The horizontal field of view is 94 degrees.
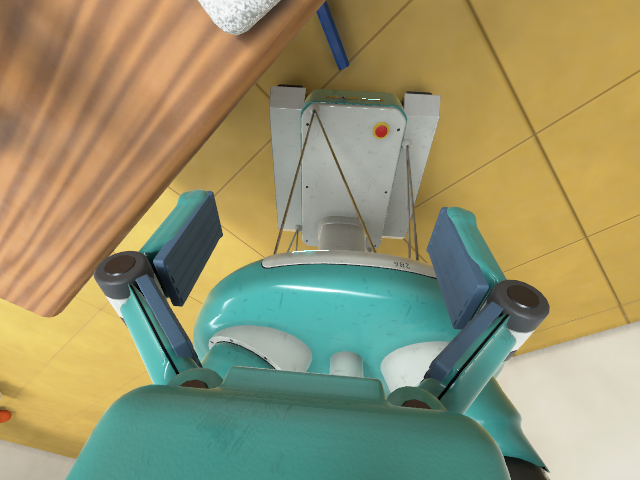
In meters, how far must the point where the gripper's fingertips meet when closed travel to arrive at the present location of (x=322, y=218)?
0.93

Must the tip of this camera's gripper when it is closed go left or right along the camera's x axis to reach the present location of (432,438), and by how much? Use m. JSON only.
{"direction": "right", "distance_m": 0.016}

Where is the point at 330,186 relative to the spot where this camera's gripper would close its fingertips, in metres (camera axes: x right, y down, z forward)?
(0.032, -0.165, 0.845)

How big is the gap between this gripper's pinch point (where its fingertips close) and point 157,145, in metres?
0.27

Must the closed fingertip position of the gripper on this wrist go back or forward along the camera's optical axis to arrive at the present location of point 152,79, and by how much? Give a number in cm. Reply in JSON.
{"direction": "forward", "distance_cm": 14.3}

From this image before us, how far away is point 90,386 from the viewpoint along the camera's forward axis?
9.149 ft

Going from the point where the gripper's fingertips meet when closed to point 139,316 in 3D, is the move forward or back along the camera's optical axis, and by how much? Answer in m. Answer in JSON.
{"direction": "back", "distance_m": 0.049}

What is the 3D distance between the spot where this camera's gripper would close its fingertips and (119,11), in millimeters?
268

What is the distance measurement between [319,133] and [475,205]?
0.76m

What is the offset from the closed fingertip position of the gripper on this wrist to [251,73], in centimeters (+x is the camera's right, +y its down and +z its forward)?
(-6.5, -14.3, 13.8)

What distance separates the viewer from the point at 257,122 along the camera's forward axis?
1082 millimetres

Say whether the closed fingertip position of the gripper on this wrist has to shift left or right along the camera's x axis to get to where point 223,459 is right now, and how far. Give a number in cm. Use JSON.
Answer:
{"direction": "left", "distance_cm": 1.7}

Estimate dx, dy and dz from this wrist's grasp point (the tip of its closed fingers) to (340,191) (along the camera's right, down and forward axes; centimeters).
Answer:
(6.5, -15.0, 85.4)

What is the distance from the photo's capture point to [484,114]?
1009mm

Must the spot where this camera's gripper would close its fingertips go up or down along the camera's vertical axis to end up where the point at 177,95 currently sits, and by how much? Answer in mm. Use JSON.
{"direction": "up", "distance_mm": 129}

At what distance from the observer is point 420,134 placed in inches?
35.99

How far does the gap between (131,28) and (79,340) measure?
2719 millimetres

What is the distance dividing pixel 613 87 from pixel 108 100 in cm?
132.5

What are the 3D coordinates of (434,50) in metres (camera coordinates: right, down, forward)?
(0.343, -0.567, 0.902)

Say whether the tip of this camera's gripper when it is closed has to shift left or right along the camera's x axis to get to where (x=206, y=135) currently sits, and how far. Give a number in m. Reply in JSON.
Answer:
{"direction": "left", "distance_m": 0.123}
